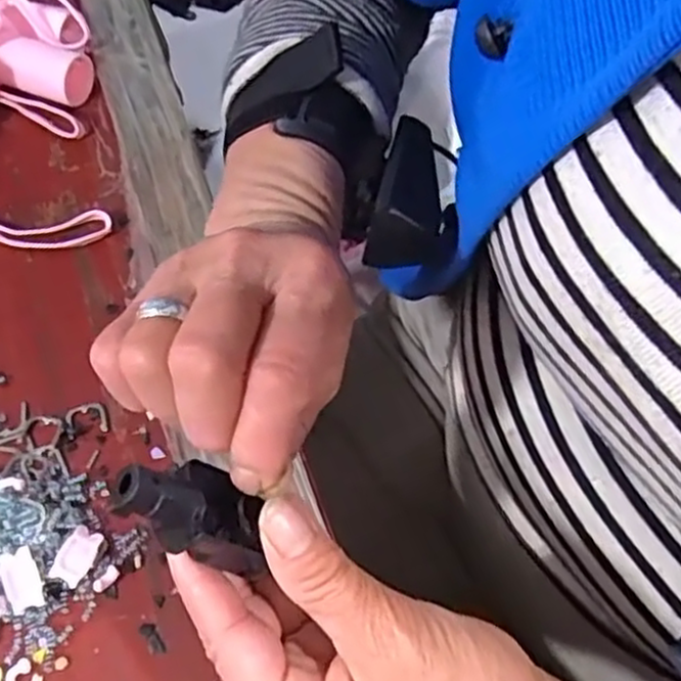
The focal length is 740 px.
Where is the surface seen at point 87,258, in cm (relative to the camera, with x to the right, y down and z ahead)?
(-13.9, -4.5, 38.2)

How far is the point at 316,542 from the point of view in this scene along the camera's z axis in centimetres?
20.7

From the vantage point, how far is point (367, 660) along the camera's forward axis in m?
0.201

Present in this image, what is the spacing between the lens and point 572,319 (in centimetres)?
21.9

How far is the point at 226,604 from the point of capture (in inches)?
8.23

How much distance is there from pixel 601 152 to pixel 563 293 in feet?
0.127

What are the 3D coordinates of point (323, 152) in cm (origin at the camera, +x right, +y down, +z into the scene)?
(-1.0, -7.2, 28.8)

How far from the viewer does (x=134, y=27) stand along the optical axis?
0.467 m

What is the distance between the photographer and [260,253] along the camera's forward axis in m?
0.213

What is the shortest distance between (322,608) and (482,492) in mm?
167

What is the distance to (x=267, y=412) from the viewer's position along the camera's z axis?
198 mm

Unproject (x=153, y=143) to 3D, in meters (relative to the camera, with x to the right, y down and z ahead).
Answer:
(-0.109, -0.112, 0.411)

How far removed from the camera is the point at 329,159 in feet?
0.949

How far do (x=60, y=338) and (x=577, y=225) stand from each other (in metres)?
0.251

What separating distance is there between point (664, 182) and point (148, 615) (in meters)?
0.231

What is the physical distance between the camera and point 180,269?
0.219 meters
